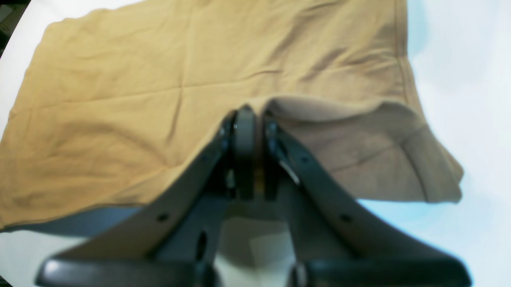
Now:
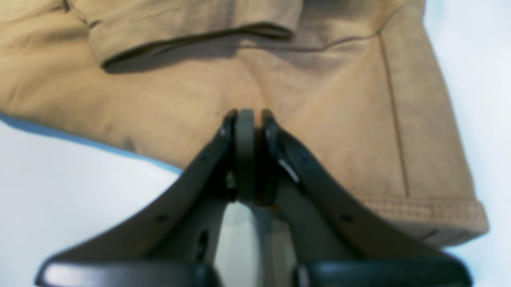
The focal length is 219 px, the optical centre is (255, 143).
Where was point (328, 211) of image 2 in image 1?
on the gripper
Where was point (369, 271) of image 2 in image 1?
on the gripper
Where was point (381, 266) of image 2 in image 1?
on the gripper
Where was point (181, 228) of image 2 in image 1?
on the gripper
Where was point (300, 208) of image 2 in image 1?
on the gripper
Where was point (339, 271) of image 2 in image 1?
on the gripper
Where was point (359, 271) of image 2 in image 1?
on the gripper
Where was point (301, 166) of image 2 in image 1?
on the gripper
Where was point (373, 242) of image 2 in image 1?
on the gripper
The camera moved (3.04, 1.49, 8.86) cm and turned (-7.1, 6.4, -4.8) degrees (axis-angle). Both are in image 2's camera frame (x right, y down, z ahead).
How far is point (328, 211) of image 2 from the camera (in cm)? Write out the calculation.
In image 1: it moves with the camera, so can't triangulate
Depth: about 5.9 cm
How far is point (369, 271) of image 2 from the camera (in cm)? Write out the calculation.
In image 1: it moves with the camera, so can't triangulate
Depth: about 3.8 cm
